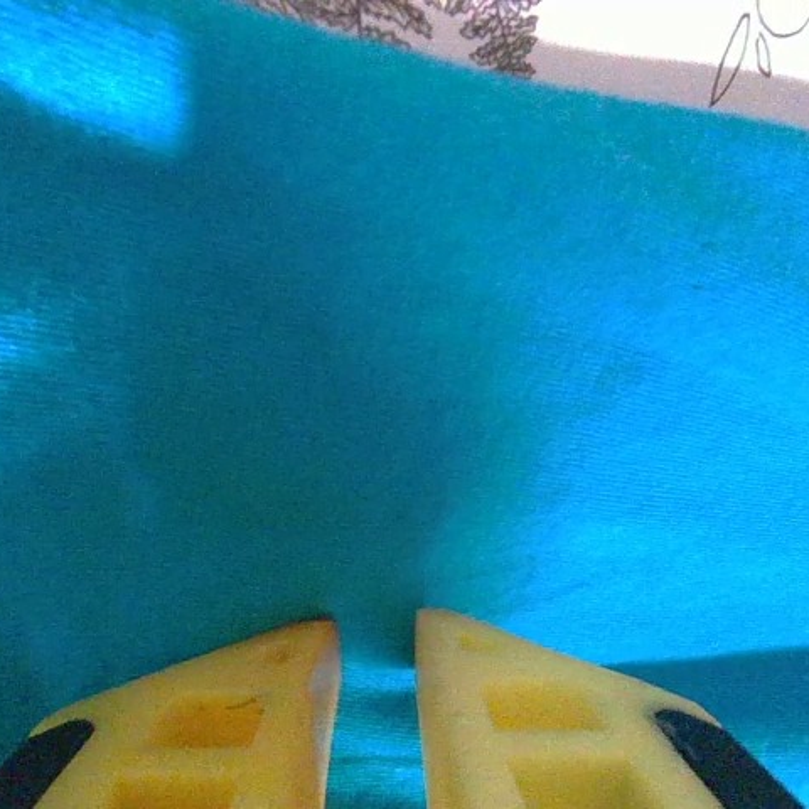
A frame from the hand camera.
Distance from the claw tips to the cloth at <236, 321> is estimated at 5.1 cm.
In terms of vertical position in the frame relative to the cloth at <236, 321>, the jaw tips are further down.
